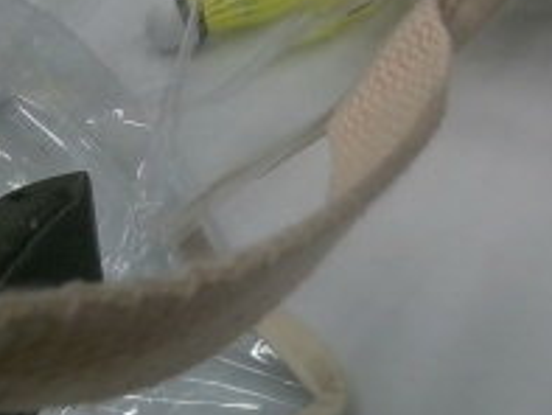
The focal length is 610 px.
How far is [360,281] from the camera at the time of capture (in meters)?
0.195

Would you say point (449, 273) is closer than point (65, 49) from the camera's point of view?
Yes

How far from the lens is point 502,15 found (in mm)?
305

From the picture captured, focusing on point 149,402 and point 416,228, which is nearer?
point 149,402

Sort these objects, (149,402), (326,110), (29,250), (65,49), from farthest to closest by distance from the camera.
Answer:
(65,49) > (326,110) > (149,402) > (29,250)

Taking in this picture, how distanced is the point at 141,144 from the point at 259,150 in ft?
0.154

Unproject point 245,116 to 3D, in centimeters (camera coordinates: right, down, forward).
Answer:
(-1.3, -3.8, 25.4)

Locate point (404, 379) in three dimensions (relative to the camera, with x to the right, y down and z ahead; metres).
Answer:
(0.036, 0.048, 0.172)

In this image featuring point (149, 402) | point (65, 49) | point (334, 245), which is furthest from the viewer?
point (65, 49)

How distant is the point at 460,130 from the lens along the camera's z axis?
24.4cm

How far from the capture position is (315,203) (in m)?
0.219

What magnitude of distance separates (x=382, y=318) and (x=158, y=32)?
18.6 cm

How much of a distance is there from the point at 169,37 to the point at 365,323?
17.8 centimetres

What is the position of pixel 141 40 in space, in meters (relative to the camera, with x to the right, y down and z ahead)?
(-0.066, -0.082, 0.296)

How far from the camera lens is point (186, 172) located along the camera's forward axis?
0.232m

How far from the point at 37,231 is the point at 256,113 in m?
0.186

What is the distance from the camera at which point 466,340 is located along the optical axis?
0.180 metres

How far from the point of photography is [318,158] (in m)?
0.235

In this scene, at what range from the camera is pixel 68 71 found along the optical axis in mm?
279

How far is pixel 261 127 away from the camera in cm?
24.9

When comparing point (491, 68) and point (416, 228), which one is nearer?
point (416, 228)

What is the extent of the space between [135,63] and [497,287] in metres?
0.188
